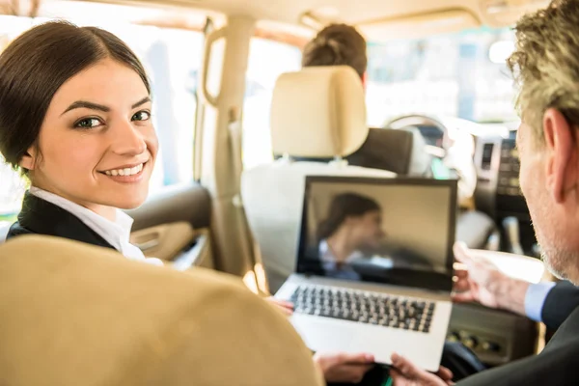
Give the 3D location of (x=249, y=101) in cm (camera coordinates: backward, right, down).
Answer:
(-273, -21, -48)

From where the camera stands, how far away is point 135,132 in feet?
3.42

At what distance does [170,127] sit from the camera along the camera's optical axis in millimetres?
2514

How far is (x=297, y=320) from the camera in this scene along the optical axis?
1.39m

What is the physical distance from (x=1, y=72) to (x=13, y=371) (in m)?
0.76

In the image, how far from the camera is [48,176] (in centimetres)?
101

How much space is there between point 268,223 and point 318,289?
57 centimetres

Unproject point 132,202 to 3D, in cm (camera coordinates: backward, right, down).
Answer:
(-108, -32, 2)

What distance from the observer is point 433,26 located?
271 centimetres

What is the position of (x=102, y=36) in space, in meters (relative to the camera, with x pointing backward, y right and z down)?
(-1.04, -0.37, -0.31)

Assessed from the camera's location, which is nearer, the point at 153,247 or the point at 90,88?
the point at 90,88

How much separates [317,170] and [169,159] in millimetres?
949

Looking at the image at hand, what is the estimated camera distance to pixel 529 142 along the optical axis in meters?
0.84

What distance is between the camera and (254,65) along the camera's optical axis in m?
2.70

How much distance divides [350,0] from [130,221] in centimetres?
161

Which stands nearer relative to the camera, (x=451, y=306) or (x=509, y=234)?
(x=451, y=306)

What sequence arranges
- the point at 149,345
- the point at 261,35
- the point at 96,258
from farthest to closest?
1. the point at 261,35
2. the point at 96,258
3. the point at 149,345

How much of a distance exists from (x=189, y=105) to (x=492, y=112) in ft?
8.12

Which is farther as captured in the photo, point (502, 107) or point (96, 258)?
point (502, 107)

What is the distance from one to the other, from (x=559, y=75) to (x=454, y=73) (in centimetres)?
371

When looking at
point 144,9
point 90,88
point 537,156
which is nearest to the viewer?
point 537,156

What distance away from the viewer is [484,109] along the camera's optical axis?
13.1 ft

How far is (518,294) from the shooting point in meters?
1.43
